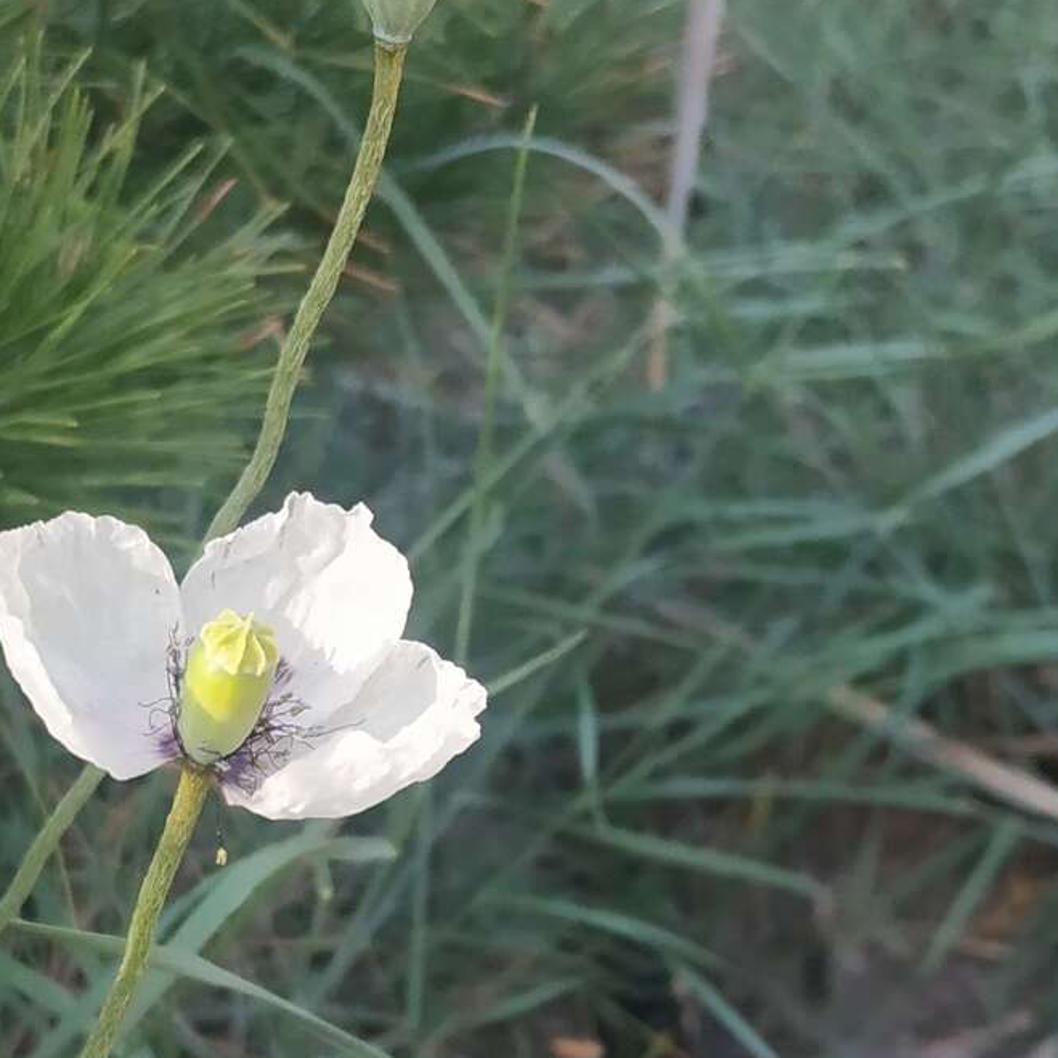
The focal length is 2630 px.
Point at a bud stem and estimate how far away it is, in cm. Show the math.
Pixel: (317, 281)
Edge pixels: (212, 537), (403, 44)
Size in pixels = sqrt((403 - 212)**2 + (537 - 44)**2) = 529 px
True size ~ 5.4 cm
Depth = focal length * true size / size in pixels = 2630 * 5.4 / 529 = 26.8 cm
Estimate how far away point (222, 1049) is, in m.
0.566
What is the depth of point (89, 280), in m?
0.422
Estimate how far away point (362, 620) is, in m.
0.308
